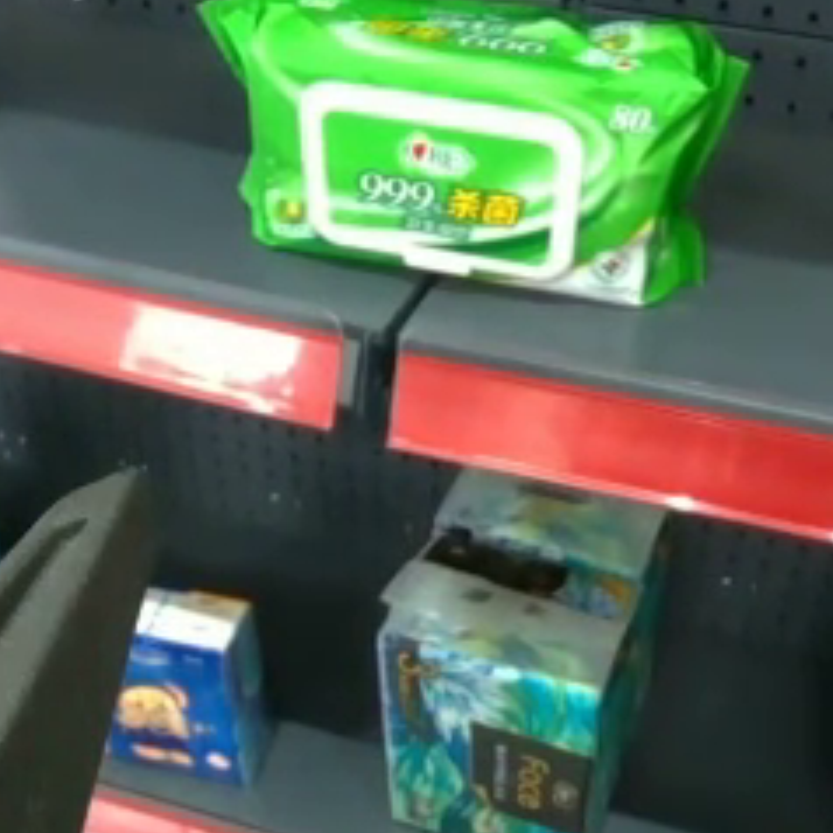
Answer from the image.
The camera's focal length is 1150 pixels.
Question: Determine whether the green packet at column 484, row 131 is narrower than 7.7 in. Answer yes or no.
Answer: Yes.

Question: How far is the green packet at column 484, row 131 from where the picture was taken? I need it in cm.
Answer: 43.9

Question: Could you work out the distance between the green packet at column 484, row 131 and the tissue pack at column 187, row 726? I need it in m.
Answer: 0.420

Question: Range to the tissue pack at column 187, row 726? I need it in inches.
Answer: 27.8

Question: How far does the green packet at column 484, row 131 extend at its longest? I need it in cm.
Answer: 18.0

